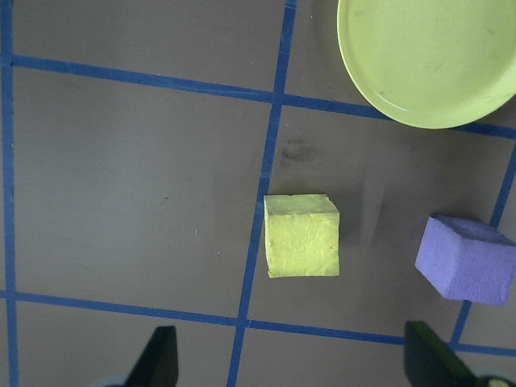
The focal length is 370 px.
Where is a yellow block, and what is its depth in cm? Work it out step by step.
Position in the image: (300, 235)
Opposite edges: (300, 194), (303, 276)
Size in pixels = √((303 − 300)² + (276 − 194)²) = 82 px
True size ≈ 7.7 cm
Distance from the camera = focal length × true size ÷ size in pixels = 370 × 7.7 ÷ 82 = 34.7 cm
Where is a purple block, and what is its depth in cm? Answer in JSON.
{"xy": [472, 258], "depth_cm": 31.9}
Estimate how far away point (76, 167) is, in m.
0.358
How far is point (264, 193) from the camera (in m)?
0.368
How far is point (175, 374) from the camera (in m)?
0.144
